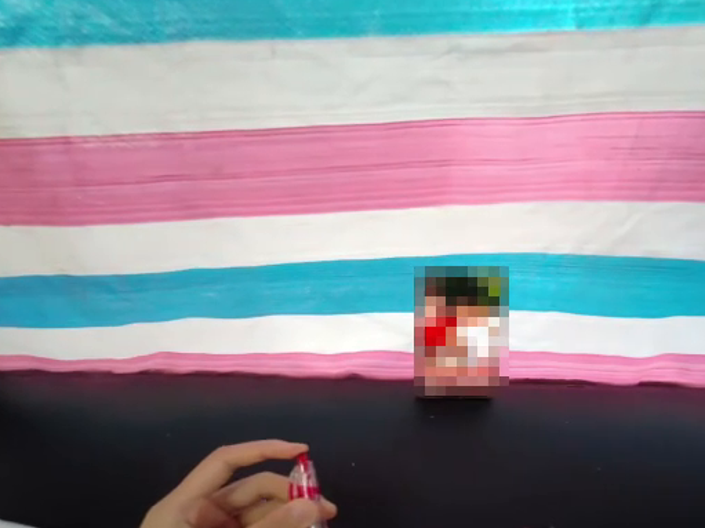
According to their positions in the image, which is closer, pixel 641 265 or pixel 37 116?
pixel 37 116

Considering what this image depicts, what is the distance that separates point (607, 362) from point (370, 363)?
0.786ft

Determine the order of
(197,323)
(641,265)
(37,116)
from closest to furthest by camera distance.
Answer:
1. (37,116)
2. (641,265)
3. (197,323)

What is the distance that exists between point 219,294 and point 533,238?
0.277 m

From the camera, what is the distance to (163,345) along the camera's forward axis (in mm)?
433

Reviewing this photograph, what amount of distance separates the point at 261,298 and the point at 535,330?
262 millimetres

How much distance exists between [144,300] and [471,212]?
298 millimetres

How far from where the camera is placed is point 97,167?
1.035 feet

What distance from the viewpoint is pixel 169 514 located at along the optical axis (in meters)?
0.191

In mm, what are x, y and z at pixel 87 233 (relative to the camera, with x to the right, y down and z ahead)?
(-192, -25, 346)

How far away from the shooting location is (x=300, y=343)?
41.9cm

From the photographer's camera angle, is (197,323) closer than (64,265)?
No

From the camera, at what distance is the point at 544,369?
1.316 ft

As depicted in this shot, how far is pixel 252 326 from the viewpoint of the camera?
413 mm

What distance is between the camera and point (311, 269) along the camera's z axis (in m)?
0.378

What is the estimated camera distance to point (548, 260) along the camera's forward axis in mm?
355

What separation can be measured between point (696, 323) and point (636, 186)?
178 mm

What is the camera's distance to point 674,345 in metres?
0.359

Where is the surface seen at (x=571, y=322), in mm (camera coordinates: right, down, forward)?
(206, 71, 374)

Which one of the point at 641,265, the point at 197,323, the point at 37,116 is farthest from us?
the point at 197,323

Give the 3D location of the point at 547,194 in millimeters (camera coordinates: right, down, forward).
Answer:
(149, -69, 328)

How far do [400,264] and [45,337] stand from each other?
1.186 feet
